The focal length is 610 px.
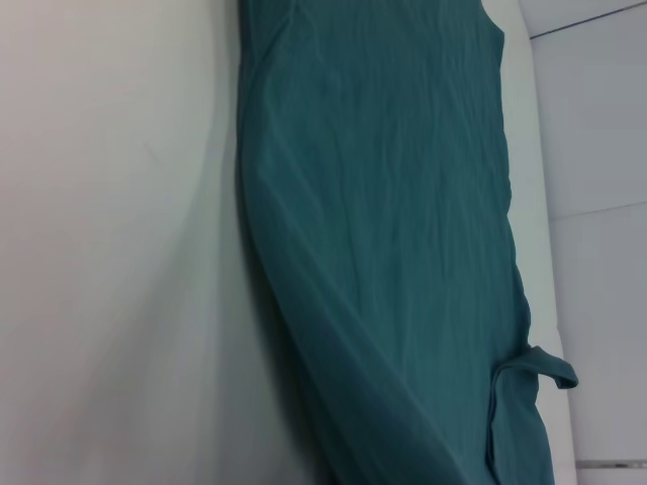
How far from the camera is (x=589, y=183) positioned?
982 millimetres

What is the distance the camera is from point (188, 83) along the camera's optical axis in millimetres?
214

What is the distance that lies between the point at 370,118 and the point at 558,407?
574mm

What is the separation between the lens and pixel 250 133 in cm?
23.7

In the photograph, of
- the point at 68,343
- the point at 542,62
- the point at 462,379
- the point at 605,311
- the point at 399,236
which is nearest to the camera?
the point at 68,343

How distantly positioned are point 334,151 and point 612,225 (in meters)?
0.771

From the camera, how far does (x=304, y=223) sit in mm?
263

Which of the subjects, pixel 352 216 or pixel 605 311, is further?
pixel 605 311

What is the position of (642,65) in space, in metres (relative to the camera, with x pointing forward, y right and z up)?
(1.013, 0.530, 0.296)

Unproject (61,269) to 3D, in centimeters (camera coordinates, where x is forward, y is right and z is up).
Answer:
(15.5, -6.4, -0.6)

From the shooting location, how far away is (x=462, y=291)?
47.0cm

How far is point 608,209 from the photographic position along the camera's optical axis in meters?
0.951

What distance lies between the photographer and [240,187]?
23.1cm

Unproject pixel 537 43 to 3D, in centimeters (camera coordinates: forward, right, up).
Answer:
(113.6, 40.3, 37.1)

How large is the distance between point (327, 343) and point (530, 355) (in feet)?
1.227

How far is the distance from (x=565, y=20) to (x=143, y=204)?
111.1cm

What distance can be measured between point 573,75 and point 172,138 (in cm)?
103.4

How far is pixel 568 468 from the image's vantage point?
0.771m

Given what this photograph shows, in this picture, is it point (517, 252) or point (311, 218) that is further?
point (517, 252)

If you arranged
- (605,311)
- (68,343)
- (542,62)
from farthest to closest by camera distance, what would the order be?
(542,62), (605,311), (68,343)

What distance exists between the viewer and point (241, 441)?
0.679 ft

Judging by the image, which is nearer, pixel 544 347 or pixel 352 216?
pixel 352 216

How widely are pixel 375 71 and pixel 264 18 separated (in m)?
0.139
